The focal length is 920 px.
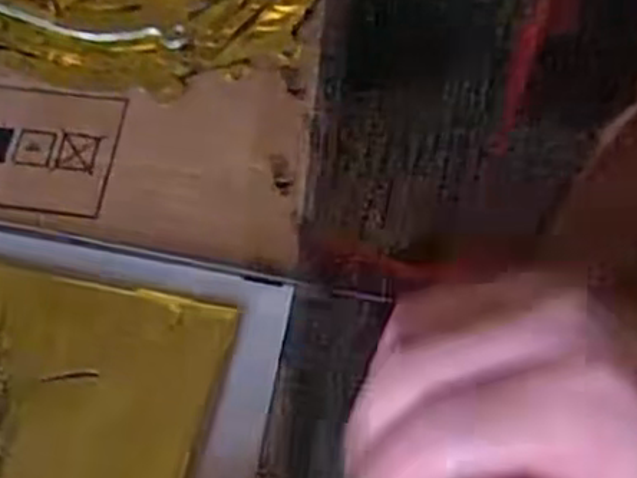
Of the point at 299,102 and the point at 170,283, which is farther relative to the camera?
the point at 299,102

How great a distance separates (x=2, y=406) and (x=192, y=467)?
0.218 ft

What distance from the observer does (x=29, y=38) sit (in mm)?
404

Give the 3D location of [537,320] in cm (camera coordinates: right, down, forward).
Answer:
(5.6, 2.2, 25.2)

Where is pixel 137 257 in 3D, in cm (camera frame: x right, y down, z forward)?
(-6.8, 0.7, 33.7)

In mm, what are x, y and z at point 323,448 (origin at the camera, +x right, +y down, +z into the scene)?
(1, 70, 306)

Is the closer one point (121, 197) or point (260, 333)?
point (260, 333)

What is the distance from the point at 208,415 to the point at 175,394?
0.01 m

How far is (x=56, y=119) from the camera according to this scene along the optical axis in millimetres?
379

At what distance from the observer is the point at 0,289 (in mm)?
316

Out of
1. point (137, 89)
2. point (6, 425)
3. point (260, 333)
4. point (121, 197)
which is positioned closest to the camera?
point (6, 425)

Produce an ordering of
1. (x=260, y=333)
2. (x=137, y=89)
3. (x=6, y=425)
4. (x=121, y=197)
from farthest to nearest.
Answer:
1. (x=137, y=89)
2. (x=121, y=197)
3. (x=260, y=333)
4. (x=6, y=425)

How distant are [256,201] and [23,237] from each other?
0.305 feet

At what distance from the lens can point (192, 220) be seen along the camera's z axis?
0.36 m

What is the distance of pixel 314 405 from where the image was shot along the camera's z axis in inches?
12.29

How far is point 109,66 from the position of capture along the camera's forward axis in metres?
0.40

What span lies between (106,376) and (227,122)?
0.14 metres

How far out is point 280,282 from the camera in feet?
1.10

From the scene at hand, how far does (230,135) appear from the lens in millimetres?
389

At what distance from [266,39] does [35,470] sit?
0.729ft

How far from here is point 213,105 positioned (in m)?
0.40

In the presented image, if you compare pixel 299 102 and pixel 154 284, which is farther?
pixel 299 102

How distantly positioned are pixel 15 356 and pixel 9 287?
0.03 metres
